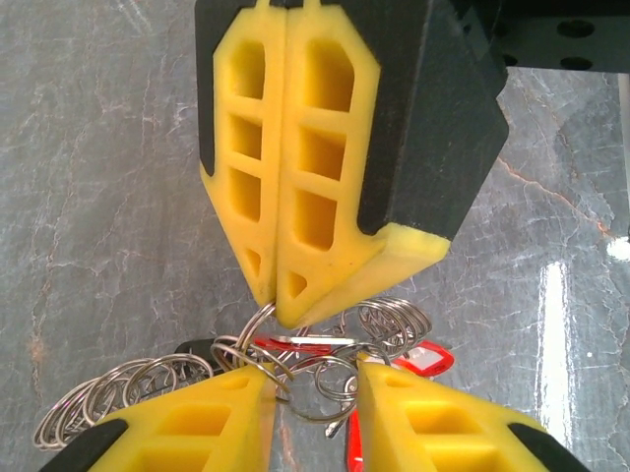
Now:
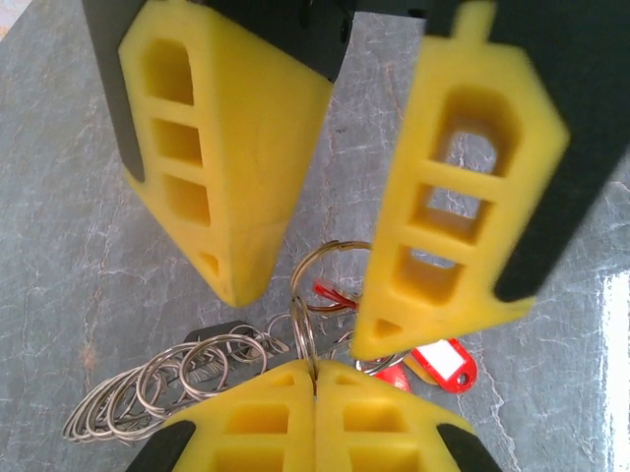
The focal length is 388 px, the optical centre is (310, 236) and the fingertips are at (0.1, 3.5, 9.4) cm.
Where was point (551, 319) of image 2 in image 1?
[476, 303]
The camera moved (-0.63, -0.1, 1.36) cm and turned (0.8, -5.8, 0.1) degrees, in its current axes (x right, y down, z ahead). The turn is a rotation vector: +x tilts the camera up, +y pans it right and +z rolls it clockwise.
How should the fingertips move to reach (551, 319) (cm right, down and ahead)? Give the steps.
Same point in image 1: (476, 303)
Lens distortion: small
With the camera's turn undone = (476, 303) rotated by (-0.8, 5.8, -0.1) degrees = (525, 312)
Parallax in x = 525 - 551 = -26 px
Pixels from centre = 525 - 310 = 215 px
Depth = (focal length * move right - pixels from centre * move ahead) / parallax = (388 * (-0.63) - 215 * 1.36) / (-26) = (-244.44 - 292.4) / (-26) = -536.84 / (-26) = 20.6 cm
Right of the camera ~ 13.0 cm
Down from the camera ~ 4.4 cm
From the fingertips = (right, down, depth) - fingertips = (13.0, 4.4, 20.6) - (0.1, 3.5, 9.4) = (12.9, 0.9, 11.2) cm
Between the fingers? no
